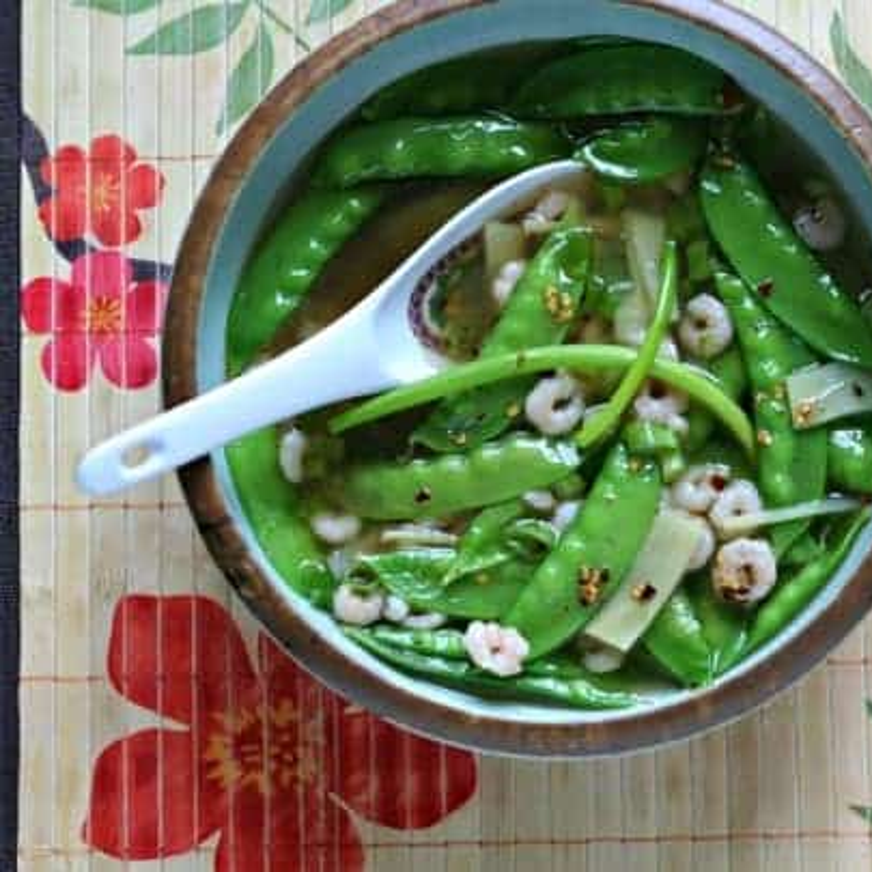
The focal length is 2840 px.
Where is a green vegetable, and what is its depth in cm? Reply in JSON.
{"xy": [550, 362], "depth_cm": 83.5}
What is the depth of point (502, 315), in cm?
84.3
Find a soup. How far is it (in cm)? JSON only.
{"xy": [575, 377], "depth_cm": 84.3}
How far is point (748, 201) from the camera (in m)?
0.843
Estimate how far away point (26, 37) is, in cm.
89.5
